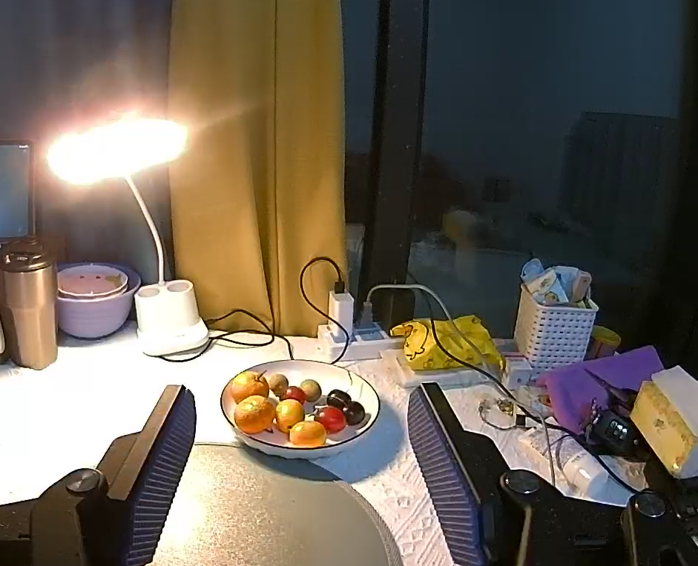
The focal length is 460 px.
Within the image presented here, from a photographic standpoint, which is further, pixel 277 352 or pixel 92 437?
pixel 277 352

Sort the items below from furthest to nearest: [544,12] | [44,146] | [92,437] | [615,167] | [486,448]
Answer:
1. [615,167]
2. [544,12]
3. [44,146]
4. [92,437]
5. [486,448]

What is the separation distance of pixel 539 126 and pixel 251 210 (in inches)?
19.78

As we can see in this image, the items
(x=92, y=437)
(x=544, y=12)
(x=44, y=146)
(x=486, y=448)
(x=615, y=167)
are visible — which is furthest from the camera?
(x=615, y=167)

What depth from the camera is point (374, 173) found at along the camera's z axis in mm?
691

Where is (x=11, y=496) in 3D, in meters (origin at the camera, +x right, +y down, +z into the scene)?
(-0.307, 0.205, 0.304)

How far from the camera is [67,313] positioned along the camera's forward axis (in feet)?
1.818

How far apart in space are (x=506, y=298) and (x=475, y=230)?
0.163m

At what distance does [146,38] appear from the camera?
532 millimetres

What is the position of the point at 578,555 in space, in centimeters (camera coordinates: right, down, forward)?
(4.2, 4.8, 6.3)

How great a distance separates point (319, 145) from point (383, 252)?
21.9cm

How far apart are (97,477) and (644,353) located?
0.684 m

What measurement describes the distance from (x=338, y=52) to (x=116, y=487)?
541mm

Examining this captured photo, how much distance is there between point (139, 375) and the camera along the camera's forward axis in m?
0.546

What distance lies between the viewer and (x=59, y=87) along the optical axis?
1.801 feet

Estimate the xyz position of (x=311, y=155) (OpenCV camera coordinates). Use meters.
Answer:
(-0.048, -0.169, 0.591)

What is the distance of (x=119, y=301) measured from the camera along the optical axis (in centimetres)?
59.1

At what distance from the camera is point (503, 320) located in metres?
0.844

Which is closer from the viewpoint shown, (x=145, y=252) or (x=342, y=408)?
(x=342, y=408)

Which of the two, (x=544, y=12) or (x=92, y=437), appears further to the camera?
(x=544, y=12)

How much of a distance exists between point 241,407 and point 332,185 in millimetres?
308

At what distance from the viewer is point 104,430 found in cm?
43.1

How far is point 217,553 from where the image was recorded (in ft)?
1.024
